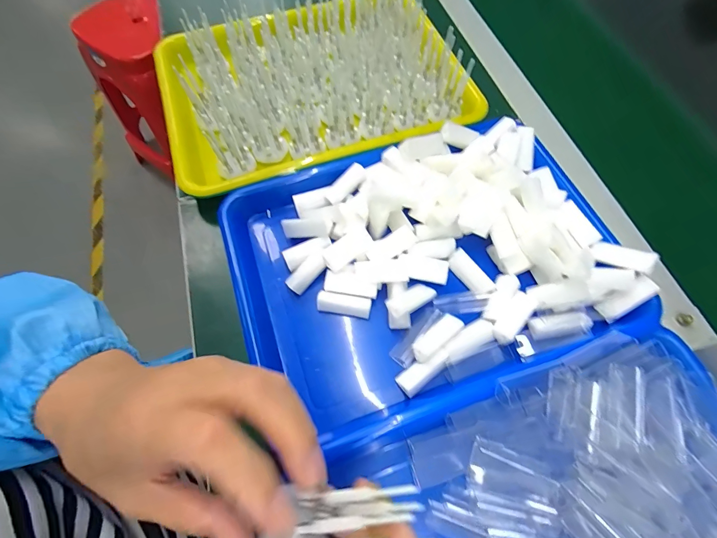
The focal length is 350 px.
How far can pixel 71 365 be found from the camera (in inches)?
8.18

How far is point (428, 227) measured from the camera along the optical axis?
1.082 feet

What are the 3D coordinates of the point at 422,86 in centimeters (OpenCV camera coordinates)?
(7.0, -20.0, 38.5)

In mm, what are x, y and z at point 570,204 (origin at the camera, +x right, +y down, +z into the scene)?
(197, -60, 328)

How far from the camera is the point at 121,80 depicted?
35.21 inches

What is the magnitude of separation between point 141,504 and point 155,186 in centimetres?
140.2

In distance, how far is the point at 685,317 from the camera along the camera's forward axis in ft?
1.008

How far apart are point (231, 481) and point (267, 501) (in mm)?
16

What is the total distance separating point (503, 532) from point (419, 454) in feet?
0.226

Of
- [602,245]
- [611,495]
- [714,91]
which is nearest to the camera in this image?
[611,495]

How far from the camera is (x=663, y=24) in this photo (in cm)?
127.4

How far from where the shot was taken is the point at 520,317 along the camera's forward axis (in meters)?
0.294

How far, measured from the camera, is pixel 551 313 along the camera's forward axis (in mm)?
300

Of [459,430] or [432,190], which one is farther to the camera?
[432,190]

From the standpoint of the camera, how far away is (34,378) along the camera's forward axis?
195mm

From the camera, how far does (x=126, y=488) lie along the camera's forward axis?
0.161 m

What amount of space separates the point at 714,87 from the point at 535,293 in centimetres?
165.9

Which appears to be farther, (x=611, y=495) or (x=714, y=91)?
(x=714, y=91)

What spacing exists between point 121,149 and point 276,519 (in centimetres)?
148.6

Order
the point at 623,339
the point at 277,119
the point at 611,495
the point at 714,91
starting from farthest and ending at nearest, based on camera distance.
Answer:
the point at 714,91 > the point at 277,119 > the point at 623,339 > the point at 611,495

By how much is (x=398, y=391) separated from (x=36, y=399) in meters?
0.229

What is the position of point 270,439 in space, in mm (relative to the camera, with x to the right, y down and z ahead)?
(-38, 74, 152)
